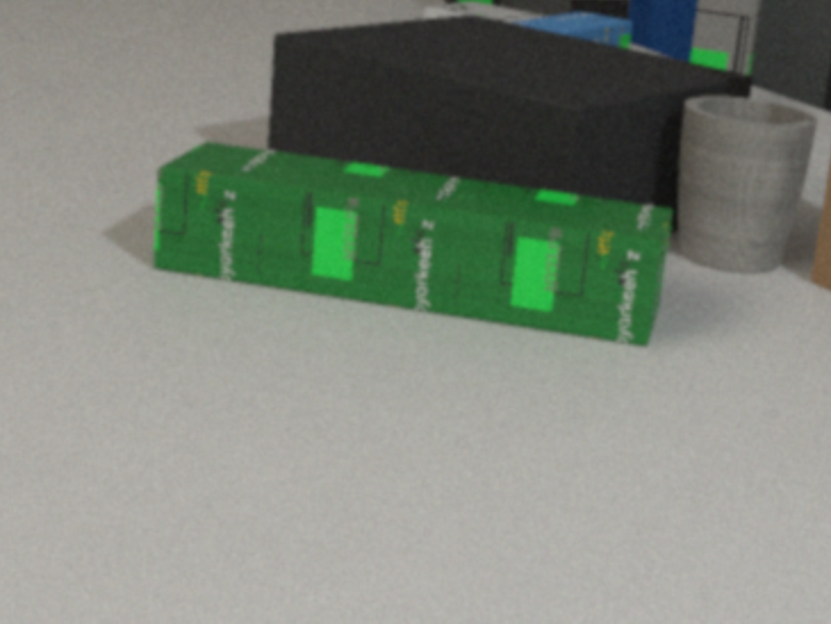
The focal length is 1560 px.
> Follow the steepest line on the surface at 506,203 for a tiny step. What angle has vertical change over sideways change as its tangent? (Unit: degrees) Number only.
0
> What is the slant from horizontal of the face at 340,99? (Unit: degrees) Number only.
90
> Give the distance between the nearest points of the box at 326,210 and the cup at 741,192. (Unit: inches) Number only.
2.1
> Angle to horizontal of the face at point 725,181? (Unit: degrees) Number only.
86
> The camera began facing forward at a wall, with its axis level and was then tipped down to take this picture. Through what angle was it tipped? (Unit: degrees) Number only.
20
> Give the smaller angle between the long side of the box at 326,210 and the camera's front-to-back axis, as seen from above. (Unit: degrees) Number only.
78
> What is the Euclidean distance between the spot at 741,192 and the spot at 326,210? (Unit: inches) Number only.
6.3
